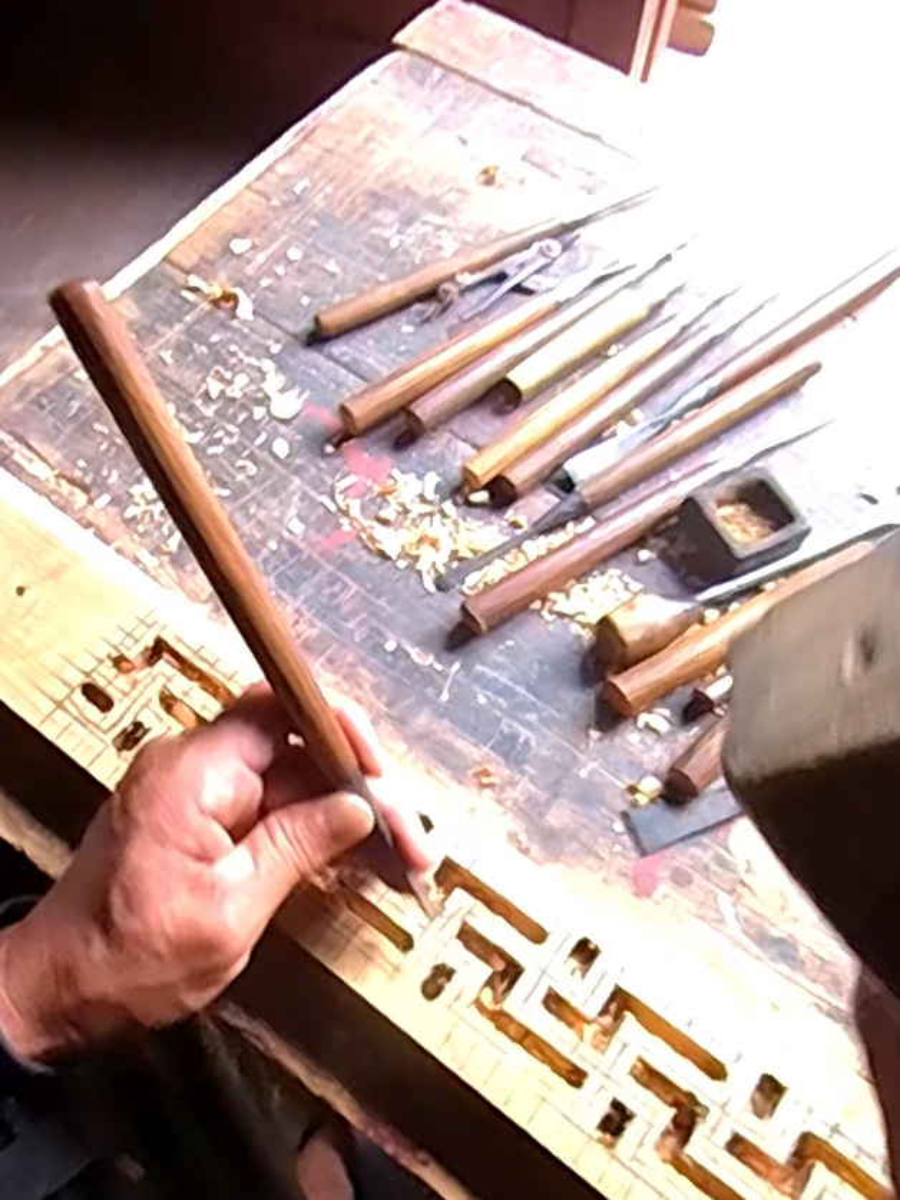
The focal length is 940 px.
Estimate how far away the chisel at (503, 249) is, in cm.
57.5
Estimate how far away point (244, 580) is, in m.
0.292
